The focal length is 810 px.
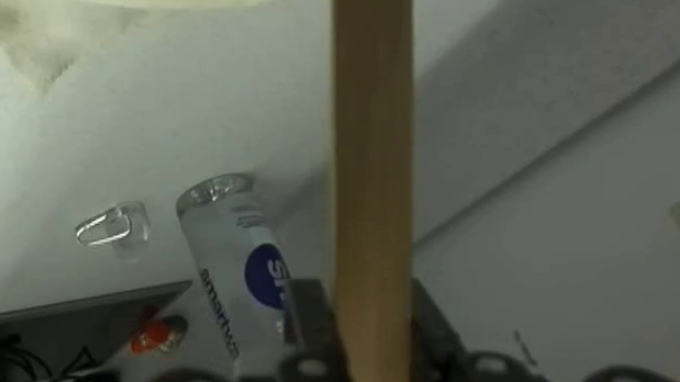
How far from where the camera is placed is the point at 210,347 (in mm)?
1074

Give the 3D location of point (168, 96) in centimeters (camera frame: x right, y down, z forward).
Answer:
(-12.0, -6.7, 55.8)

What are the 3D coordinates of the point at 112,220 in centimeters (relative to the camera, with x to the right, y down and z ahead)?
(-20.3, 2.6, 69.8)

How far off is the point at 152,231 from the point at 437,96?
0.989ft

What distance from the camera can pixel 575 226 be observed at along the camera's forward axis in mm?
655

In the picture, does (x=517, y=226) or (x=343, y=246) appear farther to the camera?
(x=517, y=226)

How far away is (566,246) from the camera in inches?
26.11

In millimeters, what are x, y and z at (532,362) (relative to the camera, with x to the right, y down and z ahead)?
(155, 142, 693)

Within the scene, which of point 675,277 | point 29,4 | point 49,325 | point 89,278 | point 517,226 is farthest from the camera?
point 49,325

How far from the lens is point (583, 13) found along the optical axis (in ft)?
2.016

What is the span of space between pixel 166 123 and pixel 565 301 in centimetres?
34.2

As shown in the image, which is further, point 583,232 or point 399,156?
point 583,232

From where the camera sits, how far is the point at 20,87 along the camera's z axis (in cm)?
47.0

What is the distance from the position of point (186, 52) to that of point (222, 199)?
239 mm

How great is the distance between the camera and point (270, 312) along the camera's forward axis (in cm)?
70.6

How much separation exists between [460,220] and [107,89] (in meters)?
0.344

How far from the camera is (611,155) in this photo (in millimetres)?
628

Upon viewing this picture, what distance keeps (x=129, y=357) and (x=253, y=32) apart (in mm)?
773

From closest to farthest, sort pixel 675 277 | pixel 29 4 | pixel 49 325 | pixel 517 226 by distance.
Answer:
pixel 29 4
pixel 675 277
pixel 517 226
pixel 49 325

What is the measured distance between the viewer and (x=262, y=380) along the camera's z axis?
131 mm

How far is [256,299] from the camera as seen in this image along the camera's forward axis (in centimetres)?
71.0

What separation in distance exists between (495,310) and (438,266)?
0.218 ft

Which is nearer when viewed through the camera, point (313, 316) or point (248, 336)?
point (313, 316)
